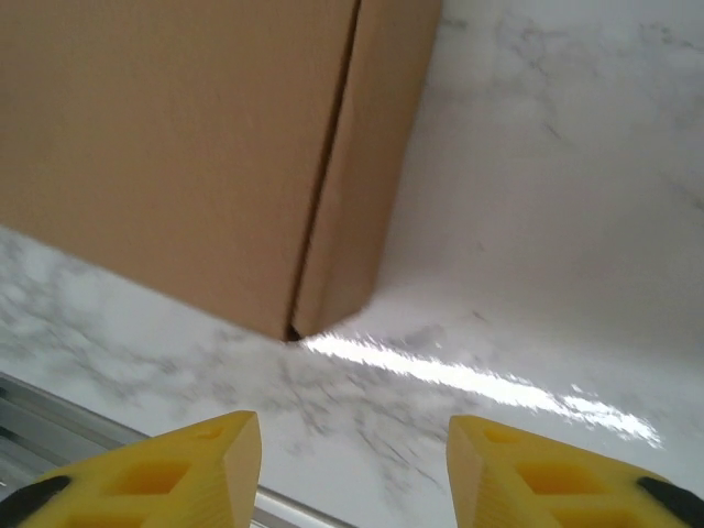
<question>Sideways adjustment for the paper box near (x=188, y=154) in cm? Answer in JSON. Count right as positive.</question>
<answer>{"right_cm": -5.3}</answer>
<question>What is the projected distance from the fingertips to the paper box near (x=188, y=154) along the approach direction in cm? Answer in JSON.</question>
<answer>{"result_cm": 6.9}</answer>
